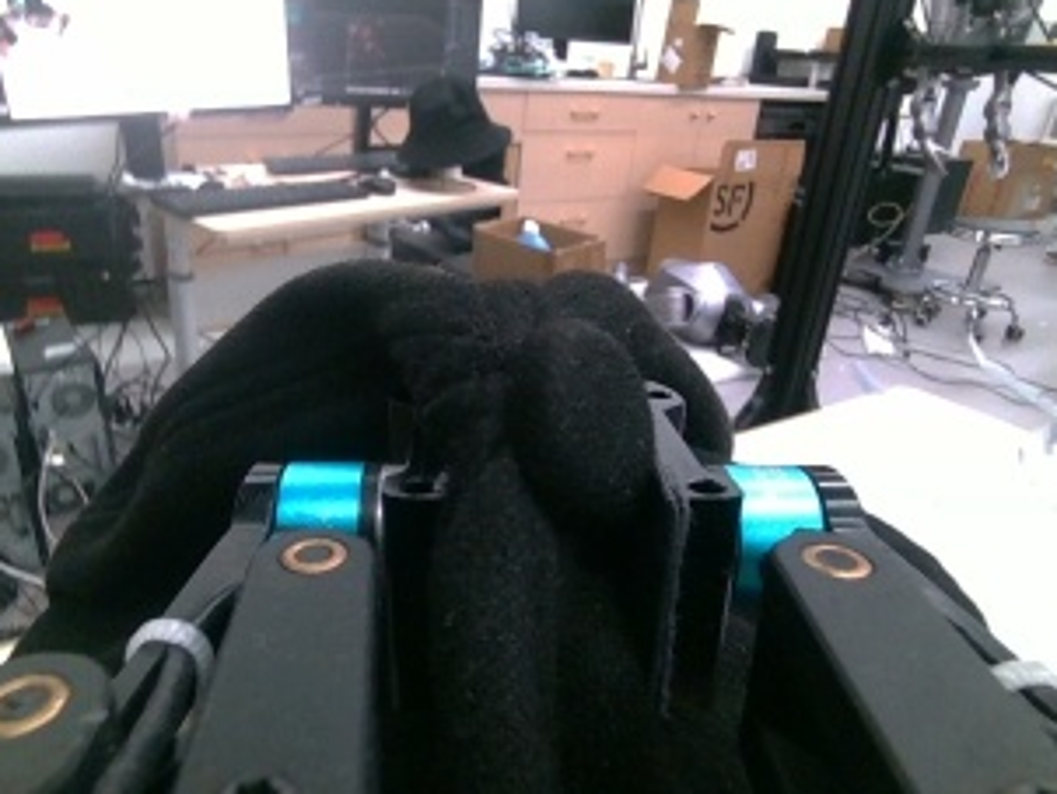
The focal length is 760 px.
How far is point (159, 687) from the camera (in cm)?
6.2
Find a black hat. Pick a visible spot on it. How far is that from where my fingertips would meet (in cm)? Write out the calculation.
Where the fingertips would meet: pixel (520, 452), depth ≈ 11.4 cm
Black hat: pixel (456, 138), depth ≈ 168.9 cm
Forward = object depth − fingertip depth = 168.9 − 11.4 = 157.5 cm
Right of the fingertips ≈ -0.7 cm
Down from the fingertips ≈ -59.5 cm
Distance = √(forward² + right² + down²) = √(157.5² + (-0.7)² + (-59.5)²) = 168.4 cm
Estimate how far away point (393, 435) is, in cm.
10.5
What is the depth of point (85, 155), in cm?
261.6
